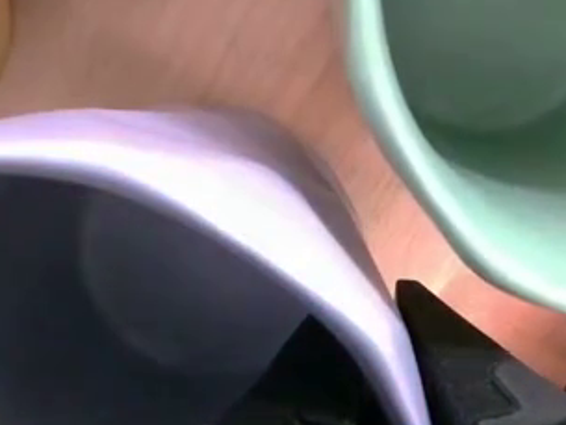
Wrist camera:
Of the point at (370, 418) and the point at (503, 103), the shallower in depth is the point at (370, 418).
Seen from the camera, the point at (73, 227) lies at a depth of 0.136 m.
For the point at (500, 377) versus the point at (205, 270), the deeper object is the point at (205, 270).
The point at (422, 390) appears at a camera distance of 0.071 m.
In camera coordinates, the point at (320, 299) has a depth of 0.061 m.
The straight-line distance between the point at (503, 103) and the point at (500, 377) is 0.099 m.
